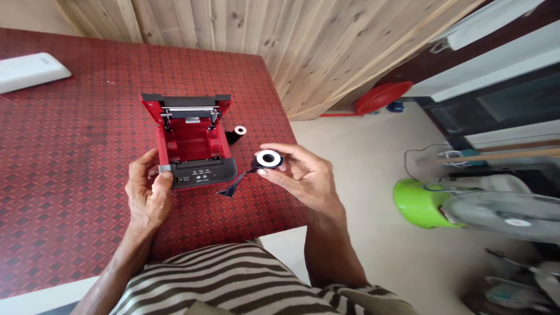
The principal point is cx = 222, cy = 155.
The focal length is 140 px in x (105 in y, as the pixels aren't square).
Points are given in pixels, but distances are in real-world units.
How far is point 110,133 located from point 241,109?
1.098 feet

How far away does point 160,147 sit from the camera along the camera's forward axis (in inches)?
9.12

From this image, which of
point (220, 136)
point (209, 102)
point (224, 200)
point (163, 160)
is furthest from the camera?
point (224, 200)

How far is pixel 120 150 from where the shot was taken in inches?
11.86

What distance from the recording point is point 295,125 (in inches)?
58.95

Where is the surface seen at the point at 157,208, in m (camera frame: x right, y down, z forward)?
(-0.088, 0.094, 0.189)

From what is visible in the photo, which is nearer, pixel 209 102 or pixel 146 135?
pixel 209 102

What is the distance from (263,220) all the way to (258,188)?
0.090m

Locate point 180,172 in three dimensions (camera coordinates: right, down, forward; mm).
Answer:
(-64, 32, 213)

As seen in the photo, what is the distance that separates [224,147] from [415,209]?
8.832 feet

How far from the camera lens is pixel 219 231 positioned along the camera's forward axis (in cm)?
28.7

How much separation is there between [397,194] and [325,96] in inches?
66.08

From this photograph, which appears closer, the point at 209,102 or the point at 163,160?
the point at 209,102

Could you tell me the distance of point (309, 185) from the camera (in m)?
0.187

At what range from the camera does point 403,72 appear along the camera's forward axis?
1.214 meters

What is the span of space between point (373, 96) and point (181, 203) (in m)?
2.200

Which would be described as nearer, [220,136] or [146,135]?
[220,136]

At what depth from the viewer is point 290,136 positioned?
0.406 m

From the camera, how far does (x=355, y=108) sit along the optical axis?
5.084 feet

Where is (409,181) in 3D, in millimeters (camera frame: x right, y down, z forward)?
(2174, 387, 1628)

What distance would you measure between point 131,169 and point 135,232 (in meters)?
0.115

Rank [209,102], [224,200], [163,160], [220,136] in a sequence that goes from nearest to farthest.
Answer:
[209,102], [163,160], [220,136], [224,200]

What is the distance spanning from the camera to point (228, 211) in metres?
0.303
